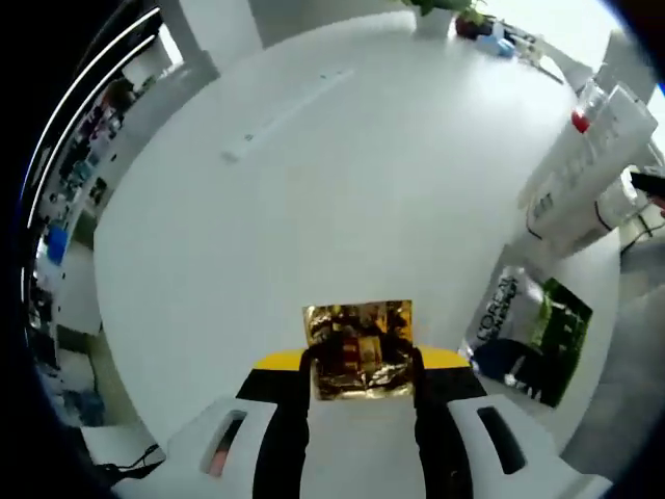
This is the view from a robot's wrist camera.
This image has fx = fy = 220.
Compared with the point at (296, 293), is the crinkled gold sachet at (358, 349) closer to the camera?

Yes.

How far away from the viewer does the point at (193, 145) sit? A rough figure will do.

309 millimetres.

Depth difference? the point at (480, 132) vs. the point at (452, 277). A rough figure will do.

55 millimetres.

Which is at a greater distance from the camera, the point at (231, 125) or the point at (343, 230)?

The point at (231, 125).

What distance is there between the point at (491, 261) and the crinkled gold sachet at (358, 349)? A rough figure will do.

143 millimetres.

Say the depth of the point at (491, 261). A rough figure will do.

172 millimetres.

